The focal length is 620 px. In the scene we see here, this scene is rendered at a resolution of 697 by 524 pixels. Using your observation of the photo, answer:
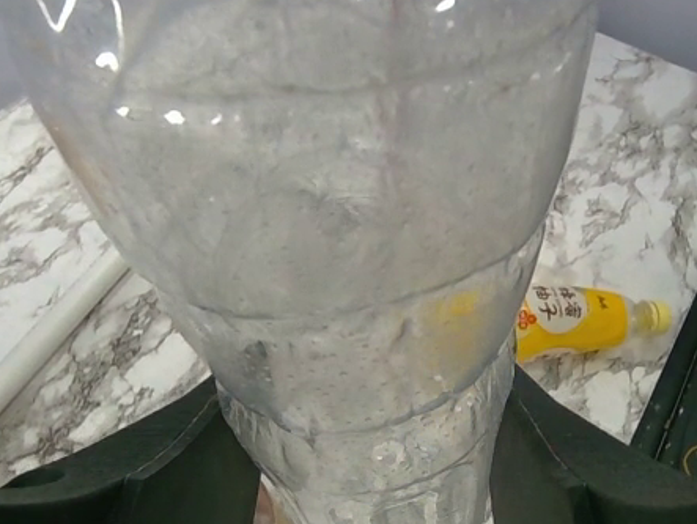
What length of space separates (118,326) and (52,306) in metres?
0.07

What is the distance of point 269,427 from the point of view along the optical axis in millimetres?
112

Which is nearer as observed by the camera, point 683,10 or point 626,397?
point 626,397

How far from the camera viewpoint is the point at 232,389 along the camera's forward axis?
10.9 centimetres

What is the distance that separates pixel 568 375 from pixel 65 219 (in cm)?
49.2

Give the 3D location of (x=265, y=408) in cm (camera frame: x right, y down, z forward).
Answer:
(-1.4, 2.6, 10.9)

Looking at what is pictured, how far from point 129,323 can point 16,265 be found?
129 mm

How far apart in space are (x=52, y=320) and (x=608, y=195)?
1.764ft

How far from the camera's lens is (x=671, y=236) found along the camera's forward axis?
0.59m

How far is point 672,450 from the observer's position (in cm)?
47.2

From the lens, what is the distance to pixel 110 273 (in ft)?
1.84

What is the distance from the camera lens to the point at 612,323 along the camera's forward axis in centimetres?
49.3

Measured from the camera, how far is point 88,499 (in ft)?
0.21

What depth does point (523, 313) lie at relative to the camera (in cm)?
48.0

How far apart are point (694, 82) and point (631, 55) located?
84mm

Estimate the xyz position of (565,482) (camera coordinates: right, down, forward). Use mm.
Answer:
(26, 27, 72)

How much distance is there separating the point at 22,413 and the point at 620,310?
1.617ft

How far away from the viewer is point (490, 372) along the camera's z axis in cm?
12.1

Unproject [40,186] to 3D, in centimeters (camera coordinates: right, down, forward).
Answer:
(-30.5, -7.4, 64.1)

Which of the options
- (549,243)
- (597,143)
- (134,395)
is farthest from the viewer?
(597,143)

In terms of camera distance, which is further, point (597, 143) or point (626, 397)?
point (597, 143)

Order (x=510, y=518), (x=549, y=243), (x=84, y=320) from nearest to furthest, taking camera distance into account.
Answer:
(x=510, y=518), (x=84, y=320), (x=549, y=243)

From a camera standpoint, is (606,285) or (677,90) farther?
(677,90)
